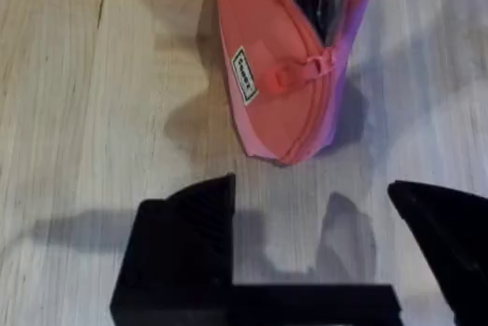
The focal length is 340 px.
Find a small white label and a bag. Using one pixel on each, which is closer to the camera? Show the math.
Small white label: pixel (244, 77), depth ≈ 24.6 cm
Bag: pixel (288, 32), depth ≈ 20.3 cm
Depths: 20.3 < 24.6
Closer to the camera: bag
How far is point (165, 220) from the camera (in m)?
0.146
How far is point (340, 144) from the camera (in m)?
0.291
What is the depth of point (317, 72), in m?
0.196
